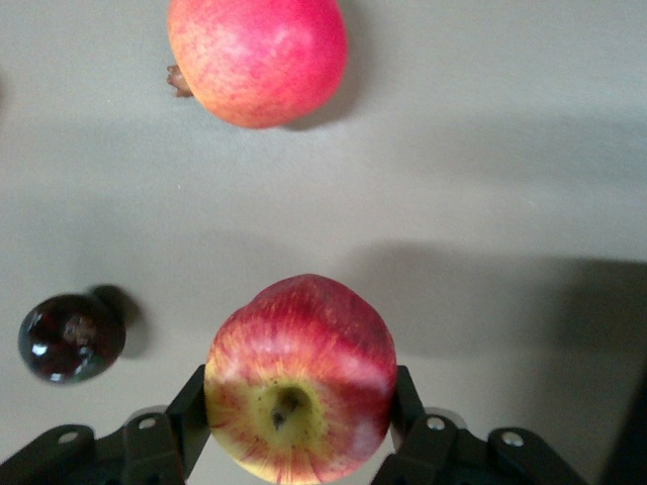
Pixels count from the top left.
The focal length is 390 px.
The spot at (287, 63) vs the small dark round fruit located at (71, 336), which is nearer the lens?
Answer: spot at (287, 63)
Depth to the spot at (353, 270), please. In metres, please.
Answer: 0.241
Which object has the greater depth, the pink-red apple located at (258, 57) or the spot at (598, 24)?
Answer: spot at (598, 24)
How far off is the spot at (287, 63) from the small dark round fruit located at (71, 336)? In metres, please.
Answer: 0.212
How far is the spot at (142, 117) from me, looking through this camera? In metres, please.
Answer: 0.243
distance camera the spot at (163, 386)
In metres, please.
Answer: 0.301
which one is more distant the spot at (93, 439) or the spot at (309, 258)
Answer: spot at (309, 258)
